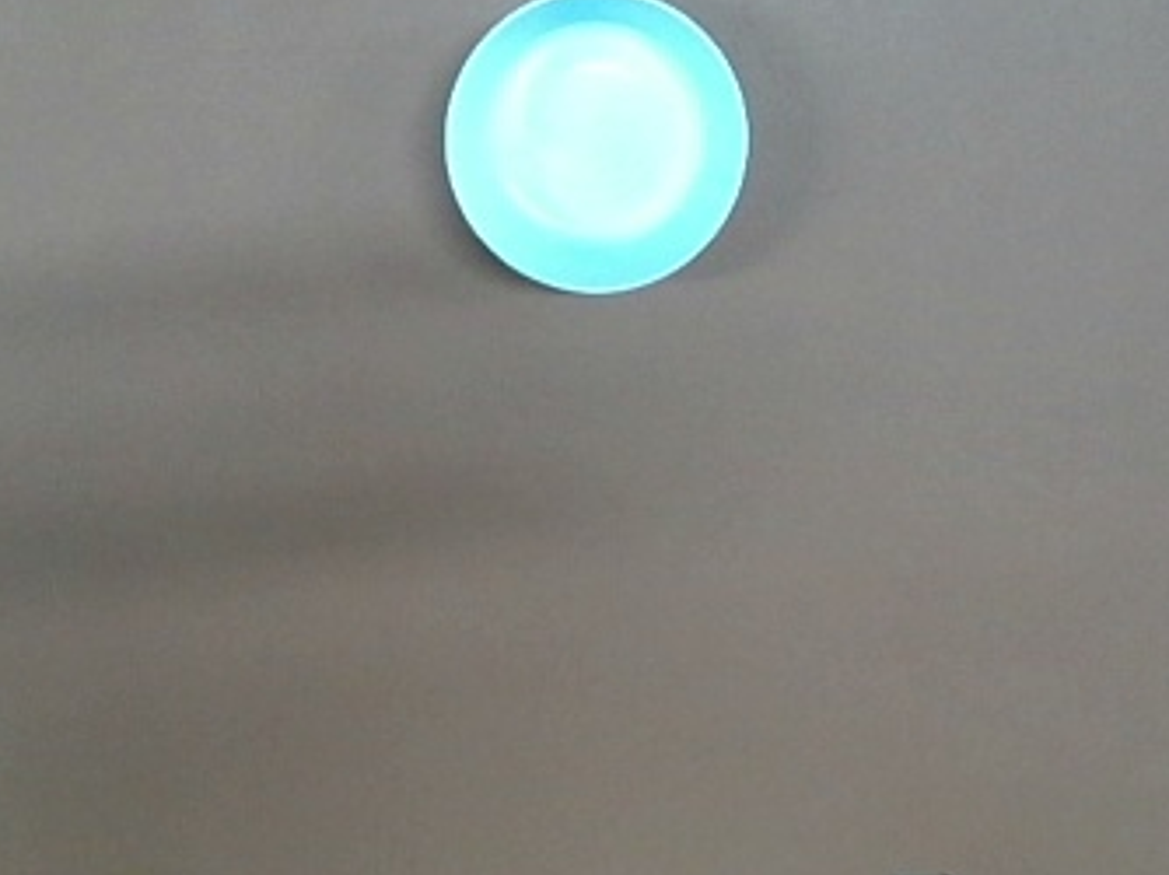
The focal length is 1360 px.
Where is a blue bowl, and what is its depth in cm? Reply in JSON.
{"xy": [593, 141], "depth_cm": 57.8}
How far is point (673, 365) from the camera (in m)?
0.611
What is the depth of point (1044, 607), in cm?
64.0
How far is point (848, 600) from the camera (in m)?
0.640
